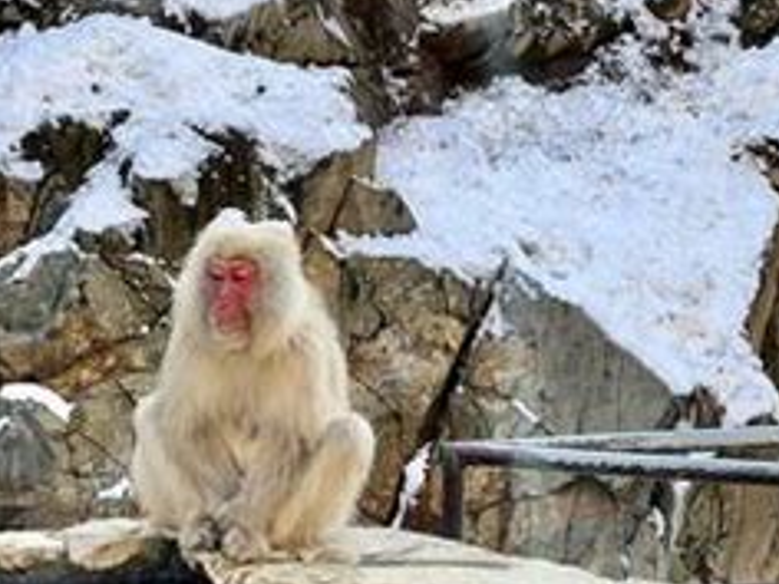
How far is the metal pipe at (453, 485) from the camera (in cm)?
539.5
